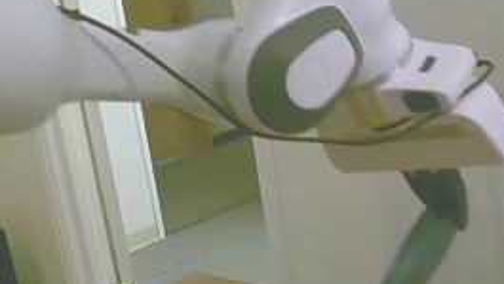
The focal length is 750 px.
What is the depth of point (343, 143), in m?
0.76
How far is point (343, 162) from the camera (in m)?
0.78
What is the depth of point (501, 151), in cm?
65.1
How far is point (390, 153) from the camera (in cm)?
72.8
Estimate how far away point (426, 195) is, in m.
0.76
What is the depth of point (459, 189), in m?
0.75
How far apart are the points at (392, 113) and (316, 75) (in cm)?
10.3
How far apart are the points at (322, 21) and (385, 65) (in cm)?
8.3
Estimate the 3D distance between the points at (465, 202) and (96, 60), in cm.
39.1
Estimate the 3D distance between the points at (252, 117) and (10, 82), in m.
0.19
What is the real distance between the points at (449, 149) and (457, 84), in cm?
7.8
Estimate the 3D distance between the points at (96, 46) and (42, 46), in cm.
13.3
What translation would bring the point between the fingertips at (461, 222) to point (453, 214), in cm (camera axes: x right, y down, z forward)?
-1.2, -0.9, -2.2
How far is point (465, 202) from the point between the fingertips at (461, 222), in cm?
2.7
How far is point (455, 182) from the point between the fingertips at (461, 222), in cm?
6.1
